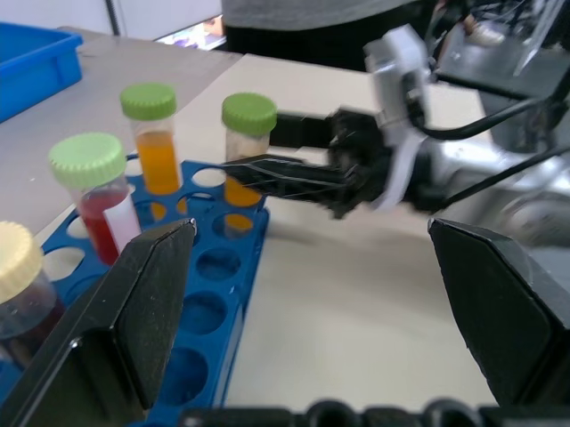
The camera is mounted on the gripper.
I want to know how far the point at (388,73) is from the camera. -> 7.7 inches
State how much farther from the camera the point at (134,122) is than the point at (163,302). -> 6.0 inches
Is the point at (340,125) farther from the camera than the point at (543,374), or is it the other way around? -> the point at (340,125)
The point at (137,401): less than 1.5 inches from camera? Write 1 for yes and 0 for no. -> 0
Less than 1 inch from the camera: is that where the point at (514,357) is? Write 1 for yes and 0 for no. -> 0
